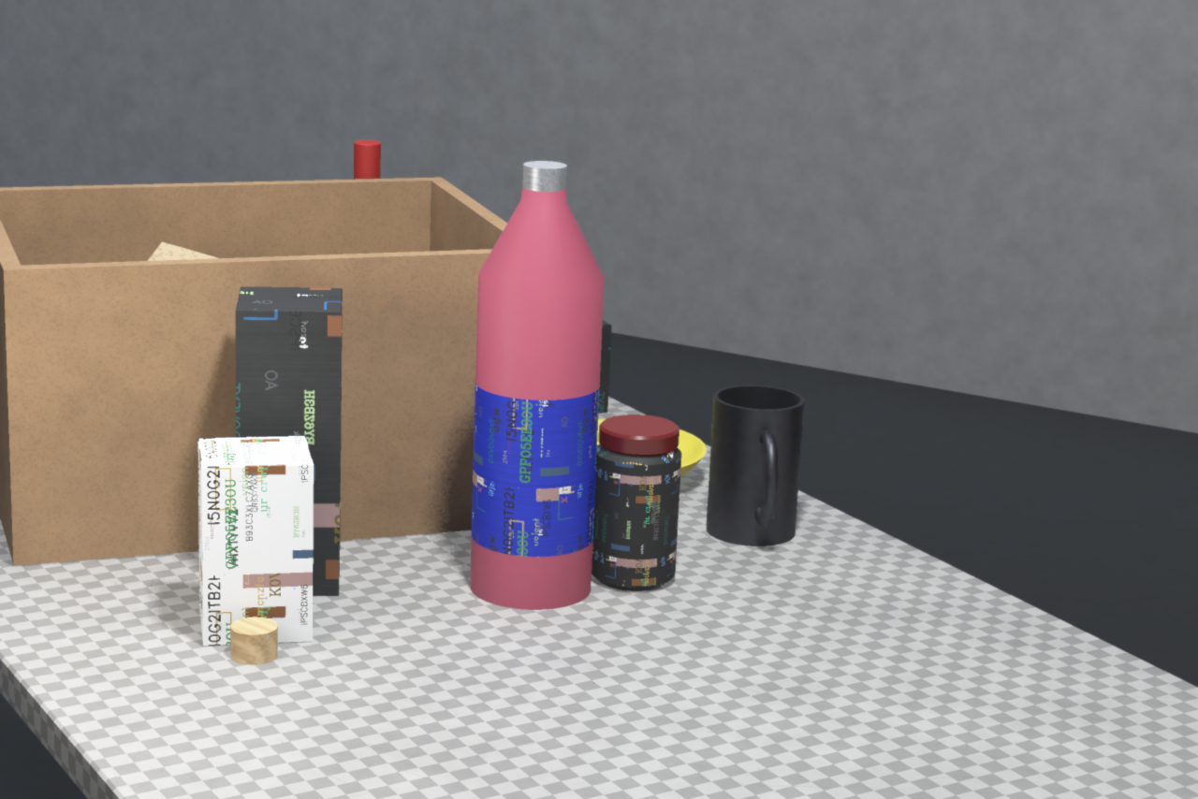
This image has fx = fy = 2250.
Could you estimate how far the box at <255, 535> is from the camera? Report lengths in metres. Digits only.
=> 1.49
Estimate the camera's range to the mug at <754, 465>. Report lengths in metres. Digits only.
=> 1.72
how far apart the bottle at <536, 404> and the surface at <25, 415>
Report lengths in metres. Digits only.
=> 0.37
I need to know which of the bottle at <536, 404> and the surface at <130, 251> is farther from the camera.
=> surface at <130, 251>
